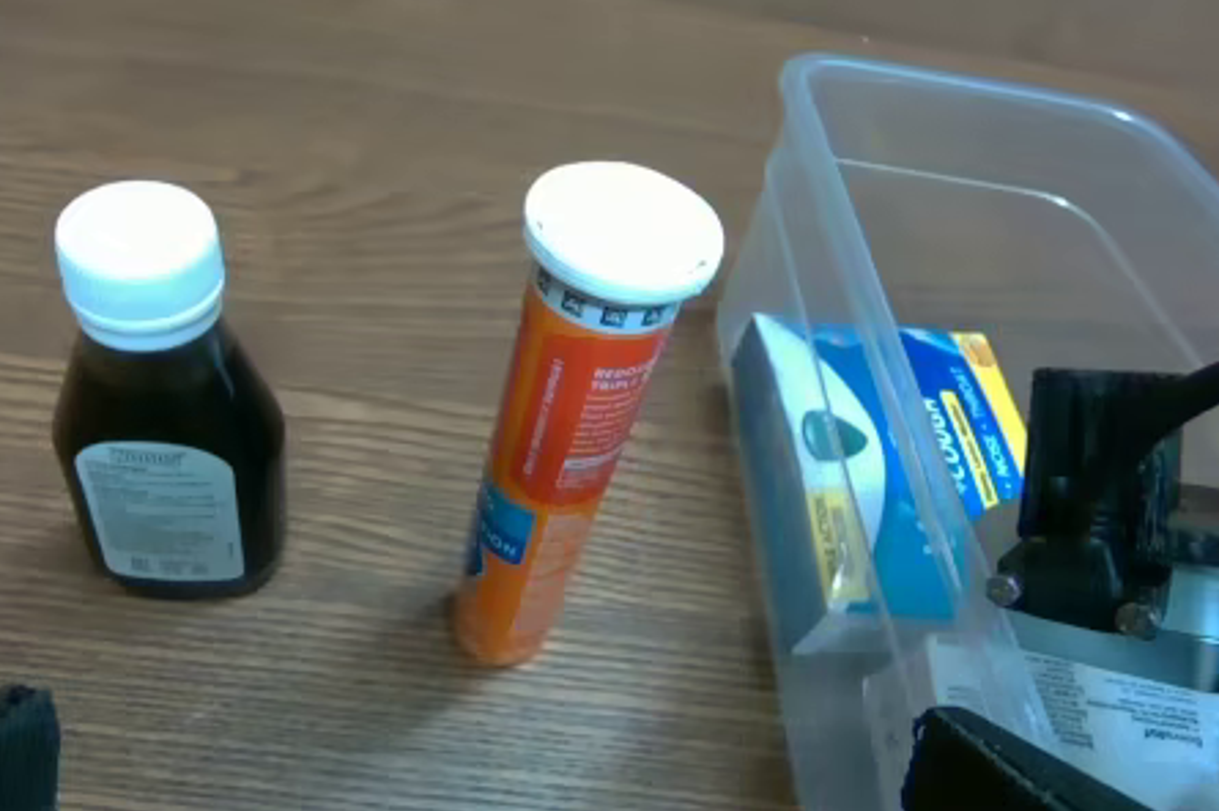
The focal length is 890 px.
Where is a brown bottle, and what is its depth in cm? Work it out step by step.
Position in the image: (168, 417)
Endpoints: (64, 390), (269, 390)
Apparent span = 269 - 64 = 205 px
True span ≈ 4.3 cm
Depth = focal length · true span / apparent span = 890 · 4.3 / 205 = 18.7 cm
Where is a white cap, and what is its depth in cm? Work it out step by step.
Position in the image: (138, 239)
Endpoints: (139, 182), (139, 349)
Apparent span = 349 - 182 = 167 px
True span ≈ 3.3 cm
Depth = focal length · true span / apparent span = 890 · 3.3 / 167 = 17.6 cm
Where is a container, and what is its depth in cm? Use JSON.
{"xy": [625, 239], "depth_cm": 14.3}
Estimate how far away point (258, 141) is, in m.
0.387
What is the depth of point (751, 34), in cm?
53.5
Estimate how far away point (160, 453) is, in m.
0.192
